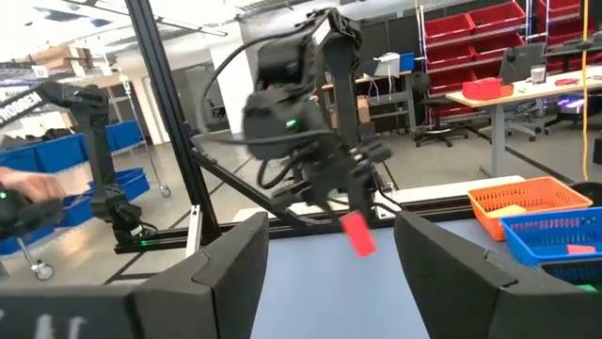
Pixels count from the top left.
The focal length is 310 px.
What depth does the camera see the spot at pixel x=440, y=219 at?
24.1 inches
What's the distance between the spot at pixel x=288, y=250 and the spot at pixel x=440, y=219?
12.4 inches
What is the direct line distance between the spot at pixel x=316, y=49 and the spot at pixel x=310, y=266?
14.7 inches
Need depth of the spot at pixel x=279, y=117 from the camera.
13.3 inches
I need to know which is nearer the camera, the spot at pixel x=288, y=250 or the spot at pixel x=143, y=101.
the spot at pixel x=288, y=250
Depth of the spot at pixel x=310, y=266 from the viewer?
22.1 inches
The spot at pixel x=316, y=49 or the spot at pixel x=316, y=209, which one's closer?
the spot at pixel x=316, y=49
